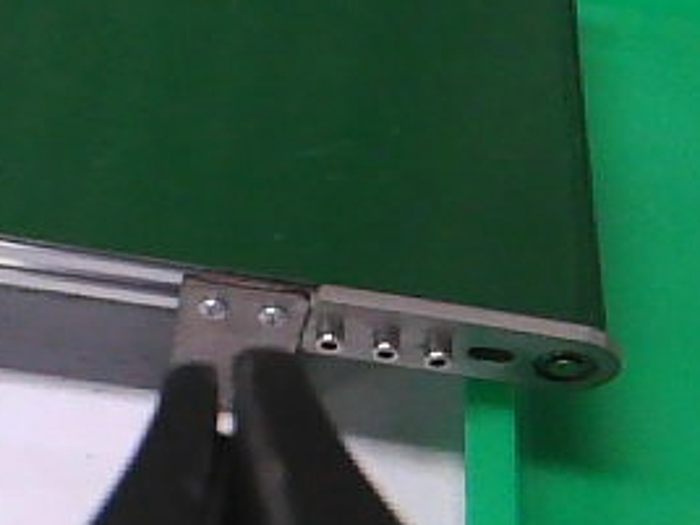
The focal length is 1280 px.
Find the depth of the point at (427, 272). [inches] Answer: 13.3
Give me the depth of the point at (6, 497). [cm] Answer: 35.3
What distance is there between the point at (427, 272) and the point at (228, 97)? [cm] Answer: 7.4
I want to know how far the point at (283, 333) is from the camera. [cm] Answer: 33.5
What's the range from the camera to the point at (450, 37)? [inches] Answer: 15.1
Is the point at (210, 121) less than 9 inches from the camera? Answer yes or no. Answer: No.
